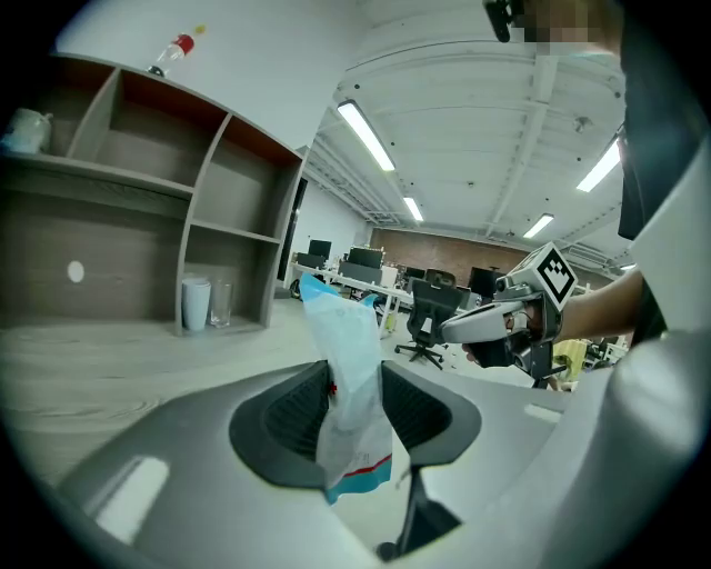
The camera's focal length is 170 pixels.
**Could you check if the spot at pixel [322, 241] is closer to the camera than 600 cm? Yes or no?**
Yes.

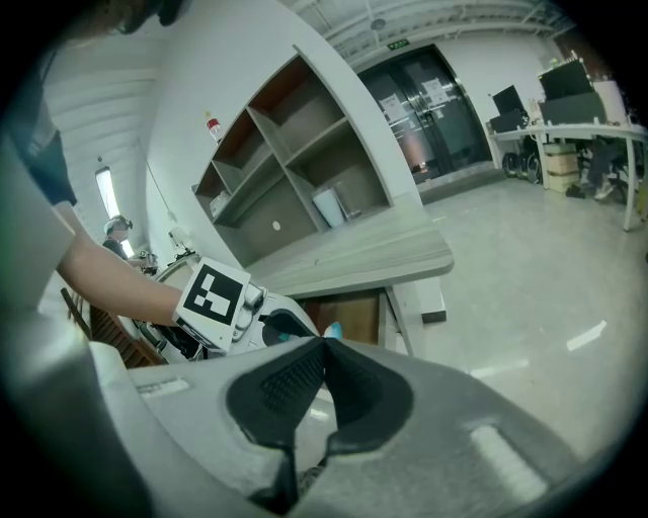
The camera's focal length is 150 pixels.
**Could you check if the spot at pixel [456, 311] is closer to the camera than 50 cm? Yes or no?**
No.

